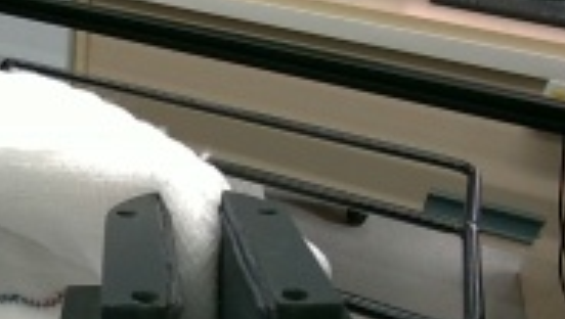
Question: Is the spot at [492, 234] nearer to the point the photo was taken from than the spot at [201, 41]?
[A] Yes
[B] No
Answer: B

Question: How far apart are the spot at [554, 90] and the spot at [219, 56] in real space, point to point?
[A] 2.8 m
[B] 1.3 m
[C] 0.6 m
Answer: C

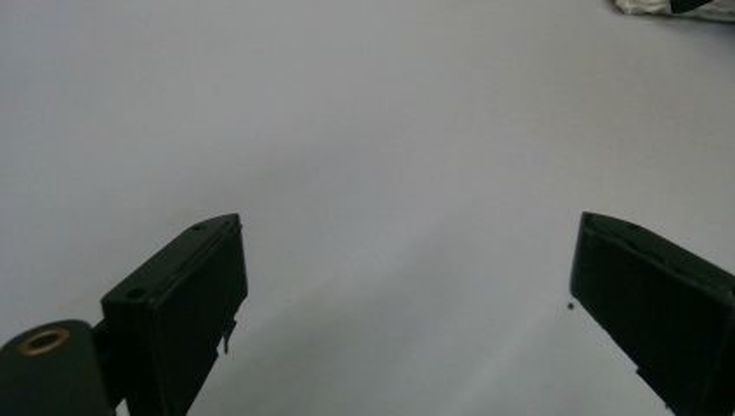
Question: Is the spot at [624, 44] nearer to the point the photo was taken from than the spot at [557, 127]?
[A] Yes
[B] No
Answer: B

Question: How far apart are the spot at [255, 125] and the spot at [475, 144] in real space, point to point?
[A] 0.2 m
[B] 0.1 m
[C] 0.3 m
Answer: B

